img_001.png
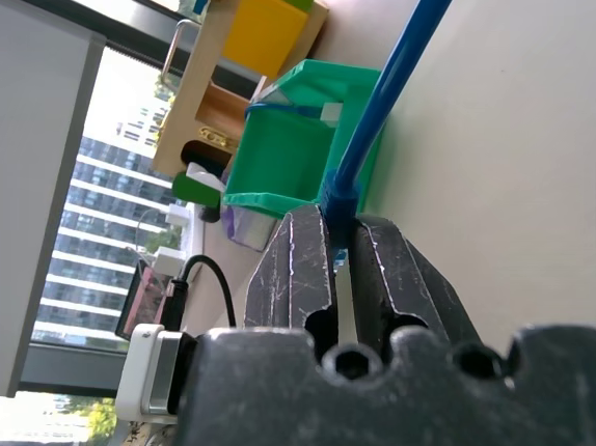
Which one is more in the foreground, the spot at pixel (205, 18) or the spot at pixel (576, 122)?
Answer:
the spot at pixel (576, 122)
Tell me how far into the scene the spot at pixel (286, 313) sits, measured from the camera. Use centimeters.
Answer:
6.5 cm
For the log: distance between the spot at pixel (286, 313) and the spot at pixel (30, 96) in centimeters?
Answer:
93.0 cm
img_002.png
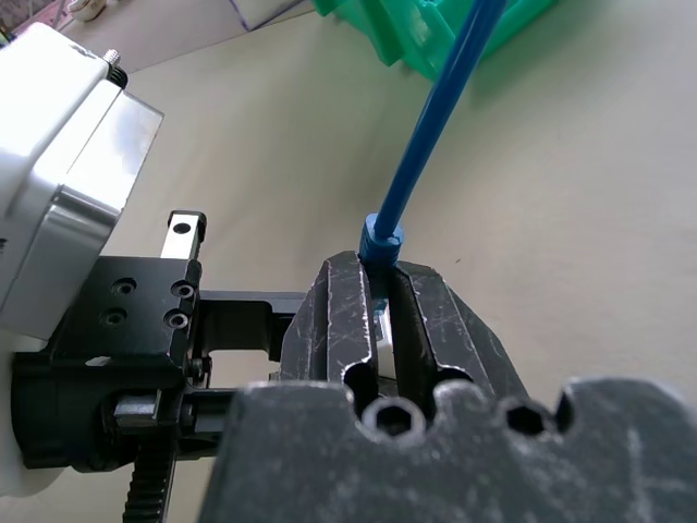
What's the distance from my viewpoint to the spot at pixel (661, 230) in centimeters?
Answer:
12.8 cm
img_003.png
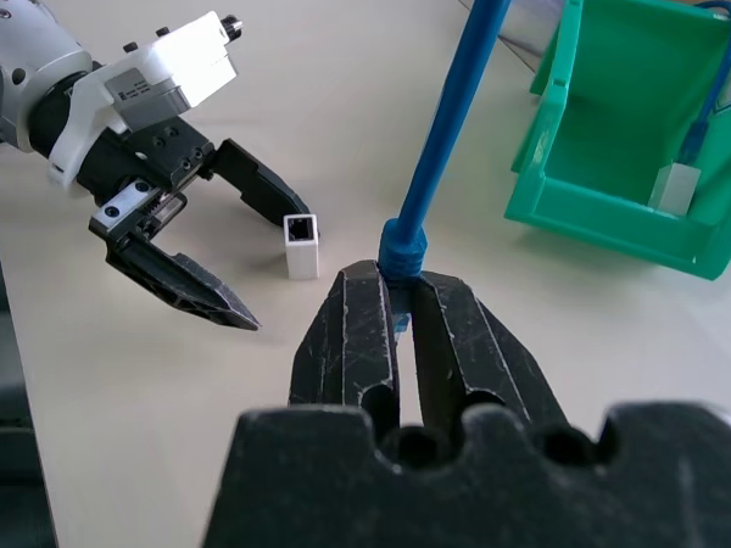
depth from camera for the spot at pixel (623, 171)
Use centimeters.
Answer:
33.7 cm
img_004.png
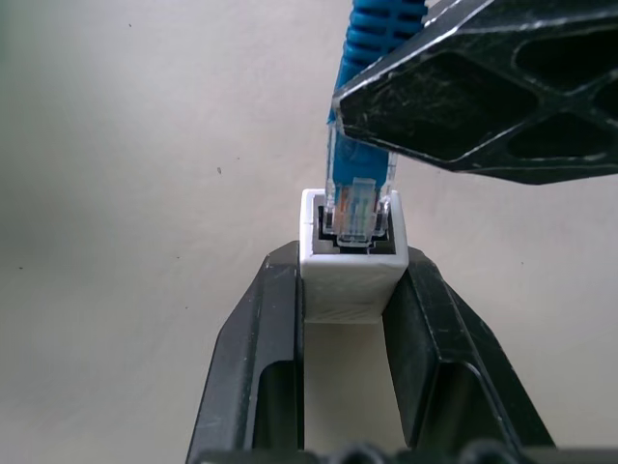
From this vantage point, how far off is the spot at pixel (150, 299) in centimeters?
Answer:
9.8 cm
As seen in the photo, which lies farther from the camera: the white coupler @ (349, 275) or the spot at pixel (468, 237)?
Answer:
the spot at pixel (468, 237)
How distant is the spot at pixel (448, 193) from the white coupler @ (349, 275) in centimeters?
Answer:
6.3 cm
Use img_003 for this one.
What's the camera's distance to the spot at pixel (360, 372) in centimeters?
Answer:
6.5 cm
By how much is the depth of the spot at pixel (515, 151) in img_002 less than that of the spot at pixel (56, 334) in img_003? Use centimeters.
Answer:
7.4 cm
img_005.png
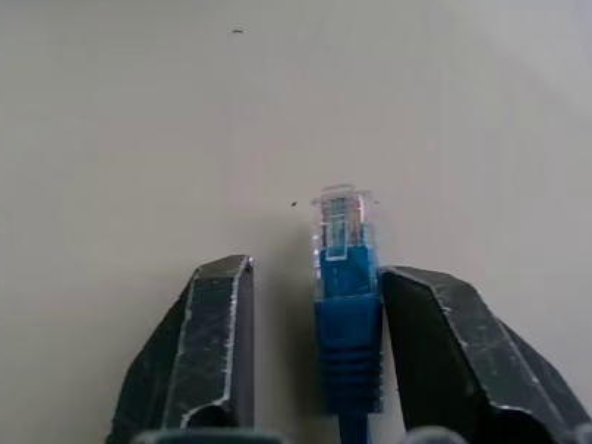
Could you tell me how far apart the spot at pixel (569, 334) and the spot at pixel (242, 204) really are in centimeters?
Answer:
6.4 cm
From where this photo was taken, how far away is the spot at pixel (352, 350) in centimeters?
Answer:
9.8 cm
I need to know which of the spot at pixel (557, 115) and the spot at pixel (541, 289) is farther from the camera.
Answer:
the spot at pixel (557, 115)
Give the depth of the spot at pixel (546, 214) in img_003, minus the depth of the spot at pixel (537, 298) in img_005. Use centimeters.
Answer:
17.1 cm
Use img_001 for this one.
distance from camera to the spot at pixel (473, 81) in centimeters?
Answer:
24.5 cm
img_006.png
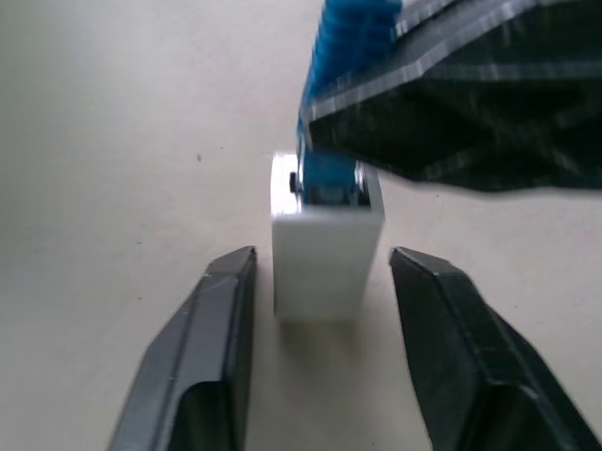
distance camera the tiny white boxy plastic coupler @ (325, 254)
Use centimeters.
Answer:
8.8 cm
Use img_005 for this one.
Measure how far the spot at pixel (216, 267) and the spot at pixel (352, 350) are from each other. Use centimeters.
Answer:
2.8 cm
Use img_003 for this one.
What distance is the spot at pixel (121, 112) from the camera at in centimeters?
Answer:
20.1 cm
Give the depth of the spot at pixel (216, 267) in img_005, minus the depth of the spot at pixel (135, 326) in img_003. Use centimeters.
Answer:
-14.8 cm
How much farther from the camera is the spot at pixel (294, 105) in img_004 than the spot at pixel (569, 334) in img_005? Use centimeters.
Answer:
2.6 cm
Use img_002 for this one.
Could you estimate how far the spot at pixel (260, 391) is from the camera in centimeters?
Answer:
5.1 cm
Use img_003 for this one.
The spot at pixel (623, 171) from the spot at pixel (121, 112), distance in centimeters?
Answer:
31.7 cm
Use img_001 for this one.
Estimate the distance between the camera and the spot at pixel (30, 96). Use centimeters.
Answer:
79.0 cm
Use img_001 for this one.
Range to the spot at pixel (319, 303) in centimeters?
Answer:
6.5 cm
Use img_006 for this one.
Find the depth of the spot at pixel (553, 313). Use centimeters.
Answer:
11.5 cm
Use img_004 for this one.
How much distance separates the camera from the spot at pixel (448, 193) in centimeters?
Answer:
12.3 cm
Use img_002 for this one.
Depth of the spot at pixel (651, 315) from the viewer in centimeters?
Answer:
11.9 cm
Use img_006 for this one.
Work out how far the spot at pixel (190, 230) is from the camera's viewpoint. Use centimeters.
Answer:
10.7 cm
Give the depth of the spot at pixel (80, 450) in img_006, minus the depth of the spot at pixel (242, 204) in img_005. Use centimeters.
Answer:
-2.8 cm
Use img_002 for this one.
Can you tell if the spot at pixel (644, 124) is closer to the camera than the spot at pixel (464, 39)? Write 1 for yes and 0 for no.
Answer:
0
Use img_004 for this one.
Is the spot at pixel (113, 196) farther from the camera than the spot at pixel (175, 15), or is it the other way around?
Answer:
the spot at pixel (175, 15)
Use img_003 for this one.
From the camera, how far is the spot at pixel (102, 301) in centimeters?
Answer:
25.6 cm
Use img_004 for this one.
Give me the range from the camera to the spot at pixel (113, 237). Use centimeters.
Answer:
10.2 cm
